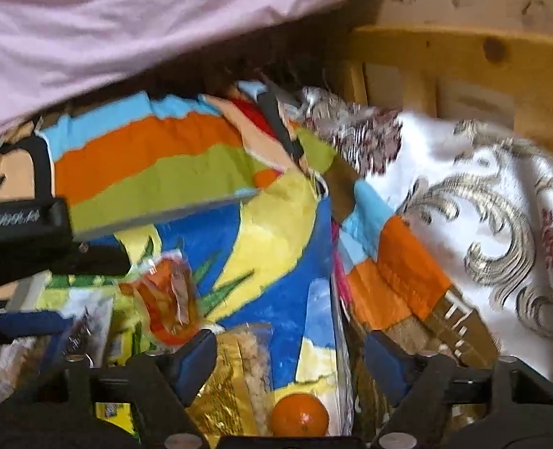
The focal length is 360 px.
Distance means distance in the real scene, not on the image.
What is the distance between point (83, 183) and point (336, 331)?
1.203 ft

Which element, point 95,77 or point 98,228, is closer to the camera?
point 98,228

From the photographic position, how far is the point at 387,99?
487 mm

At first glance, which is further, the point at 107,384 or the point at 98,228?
the point at 98,228

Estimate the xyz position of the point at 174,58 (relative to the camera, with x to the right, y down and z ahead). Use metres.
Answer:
(-0.168, -0.274, 0.540)

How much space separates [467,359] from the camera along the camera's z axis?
5.78 inches

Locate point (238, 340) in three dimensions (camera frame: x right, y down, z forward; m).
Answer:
(-0.026, 0.076, 0.232)

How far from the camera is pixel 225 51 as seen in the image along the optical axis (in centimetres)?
63.4

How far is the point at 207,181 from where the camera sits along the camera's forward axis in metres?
0.404

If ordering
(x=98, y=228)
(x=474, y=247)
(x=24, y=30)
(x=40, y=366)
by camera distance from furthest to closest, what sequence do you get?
(x=24, y=30), (x=98, y=228), (x=40, y=366), (x=474, y=247)

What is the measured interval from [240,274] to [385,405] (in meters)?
0.170

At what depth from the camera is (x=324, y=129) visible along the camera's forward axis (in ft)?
1.404

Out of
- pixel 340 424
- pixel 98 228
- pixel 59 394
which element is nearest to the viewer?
pixel 59 394

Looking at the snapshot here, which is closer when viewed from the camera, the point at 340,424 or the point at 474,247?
the point at 340,424

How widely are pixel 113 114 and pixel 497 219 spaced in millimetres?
482

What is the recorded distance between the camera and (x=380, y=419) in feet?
0.553

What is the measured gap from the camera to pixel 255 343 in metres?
0.232

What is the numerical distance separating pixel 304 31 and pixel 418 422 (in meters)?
0.711

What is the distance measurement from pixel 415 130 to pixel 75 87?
0.494m

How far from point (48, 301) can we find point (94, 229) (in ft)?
0.327

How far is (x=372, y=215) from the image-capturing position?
10.42 inches

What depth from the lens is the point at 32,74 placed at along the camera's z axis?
1.572 feet

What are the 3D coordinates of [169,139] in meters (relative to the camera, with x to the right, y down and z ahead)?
(-0.132, -0.106, 0.435)
